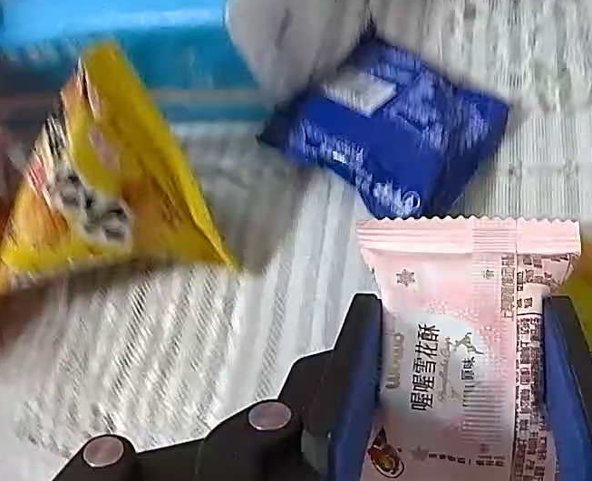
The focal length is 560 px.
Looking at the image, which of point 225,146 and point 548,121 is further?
point 225,146

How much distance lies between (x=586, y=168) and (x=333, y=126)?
72mm

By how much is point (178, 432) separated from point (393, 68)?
0.12m

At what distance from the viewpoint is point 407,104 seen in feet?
0.48

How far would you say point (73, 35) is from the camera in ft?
0.51

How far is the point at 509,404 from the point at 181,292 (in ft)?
0.34

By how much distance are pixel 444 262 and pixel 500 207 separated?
0.129 ft

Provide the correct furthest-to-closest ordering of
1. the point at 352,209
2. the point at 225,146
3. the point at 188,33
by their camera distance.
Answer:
1. the point at 225,146
2. the point at 352,209
3. the point at 188,33

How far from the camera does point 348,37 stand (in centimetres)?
18.7

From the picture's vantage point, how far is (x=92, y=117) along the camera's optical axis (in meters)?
0.13

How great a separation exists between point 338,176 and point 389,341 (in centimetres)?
6.7

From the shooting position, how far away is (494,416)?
0.10 meters

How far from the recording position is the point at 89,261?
0.497ft

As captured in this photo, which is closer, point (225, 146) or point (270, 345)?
point (270, 345)

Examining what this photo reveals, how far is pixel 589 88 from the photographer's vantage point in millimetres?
147

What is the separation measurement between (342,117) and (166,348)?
3.32 inches

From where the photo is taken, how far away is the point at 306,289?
6.07 inches

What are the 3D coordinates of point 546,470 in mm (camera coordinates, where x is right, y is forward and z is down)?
(42, 87, 43)

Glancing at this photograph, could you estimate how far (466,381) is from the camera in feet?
0.33

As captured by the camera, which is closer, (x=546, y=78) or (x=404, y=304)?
(x=404, y=304)

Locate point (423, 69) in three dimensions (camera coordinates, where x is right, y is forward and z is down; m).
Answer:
(0.036, 0.152, -0.049)

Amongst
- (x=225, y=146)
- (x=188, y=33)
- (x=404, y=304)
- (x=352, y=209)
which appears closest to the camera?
(x=404, y=304)

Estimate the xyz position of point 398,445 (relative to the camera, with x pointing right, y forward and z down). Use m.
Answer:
(0.018, 0.103, 0.040)
